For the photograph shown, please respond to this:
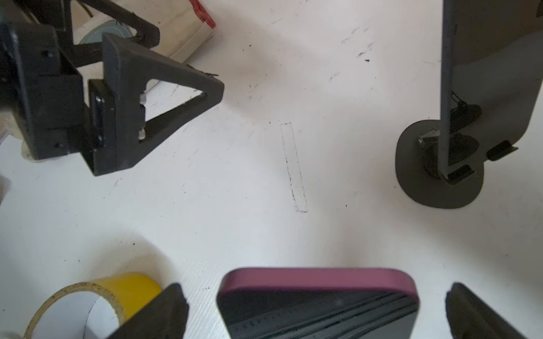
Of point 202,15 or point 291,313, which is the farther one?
point 202,15

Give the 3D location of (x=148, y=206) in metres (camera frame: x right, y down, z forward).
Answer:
(-0.121, 0.033, 0.293)

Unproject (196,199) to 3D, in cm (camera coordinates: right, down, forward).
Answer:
(-7.2, 2.7, 28.2)

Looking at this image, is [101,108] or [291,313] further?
[101,108]

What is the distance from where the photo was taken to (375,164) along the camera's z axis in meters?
0.25

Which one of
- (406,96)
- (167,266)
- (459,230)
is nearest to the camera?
(459,230)

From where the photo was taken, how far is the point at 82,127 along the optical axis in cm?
15.7

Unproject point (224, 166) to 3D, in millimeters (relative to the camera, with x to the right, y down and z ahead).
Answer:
(-46, -4, 282)

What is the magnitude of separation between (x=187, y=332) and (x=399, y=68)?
0.32 metres

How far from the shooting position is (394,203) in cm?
23.5

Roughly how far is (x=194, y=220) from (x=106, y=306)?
0.11 meters

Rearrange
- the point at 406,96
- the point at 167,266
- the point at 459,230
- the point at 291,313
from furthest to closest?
1. the point at 167,266
2. the point at 406,96
3. the point at 459,230
4. the point at 291,313

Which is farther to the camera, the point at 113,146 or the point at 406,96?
the point at 406,96

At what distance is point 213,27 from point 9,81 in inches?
8.21

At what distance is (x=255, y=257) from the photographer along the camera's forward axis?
25.8 cm

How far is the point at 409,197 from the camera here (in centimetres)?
23.2

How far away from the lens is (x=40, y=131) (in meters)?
0.14

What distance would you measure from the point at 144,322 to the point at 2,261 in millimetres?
332

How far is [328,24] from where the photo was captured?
0.28m

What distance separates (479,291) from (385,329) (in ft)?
0.61

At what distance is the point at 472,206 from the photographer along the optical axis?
0.716 ft

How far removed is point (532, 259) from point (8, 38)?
1.195 ft

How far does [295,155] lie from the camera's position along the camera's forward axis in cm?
26.6
